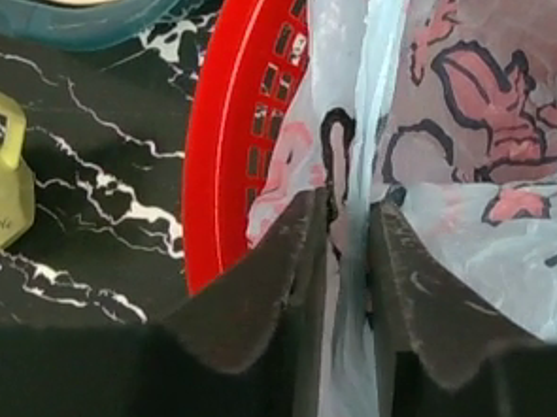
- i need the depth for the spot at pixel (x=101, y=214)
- about 17.9 inches
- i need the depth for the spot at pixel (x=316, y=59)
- about 5.9 inches
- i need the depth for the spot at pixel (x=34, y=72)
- about 18.7 inches
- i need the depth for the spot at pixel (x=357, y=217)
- about 5.6 inches
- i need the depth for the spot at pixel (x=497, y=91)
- about 11.8 inches
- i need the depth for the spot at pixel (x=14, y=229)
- about 17.4 inches
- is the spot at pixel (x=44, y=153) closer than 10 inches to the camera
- no
